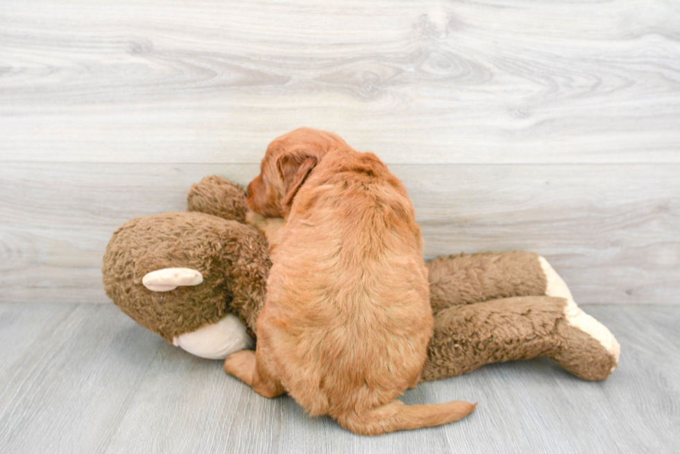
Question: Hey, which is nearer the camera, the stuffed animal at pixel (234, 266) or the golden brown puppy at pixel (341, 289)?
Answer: golden brown puppy

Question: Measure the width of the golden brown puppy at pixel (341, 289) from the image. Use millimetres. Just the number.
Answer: 212

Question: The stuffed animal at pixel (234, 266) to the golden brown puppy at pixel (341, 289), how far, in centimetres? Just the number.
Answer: 15.9

